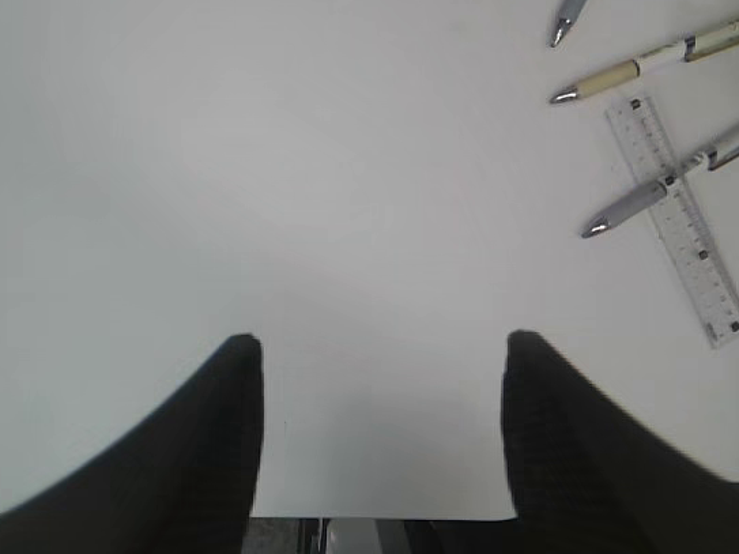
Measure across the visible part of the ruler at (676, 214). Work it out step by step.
Actual size ≈ 15.7 cm
Edge pixels: (625, 99), (732, 338)
Size in pixels = √((732 - 625)² + (338 - 99)²) = 262 px
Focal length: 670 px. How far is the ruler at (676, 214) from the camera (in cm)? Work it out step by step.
Depth = focal length · actual size / size in pixels = 670 · 15.7 / 262 = 40.1 cm
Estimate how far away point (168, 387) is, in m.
0.37
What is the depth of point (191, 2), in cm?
38.1
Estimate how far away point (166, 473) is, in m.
0.08
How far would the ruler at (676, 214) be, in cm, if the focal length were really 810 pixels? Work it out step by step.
Depth = focal length · actual size / size in pixels = 810 · 15.7 / 262 = 48.5 cm
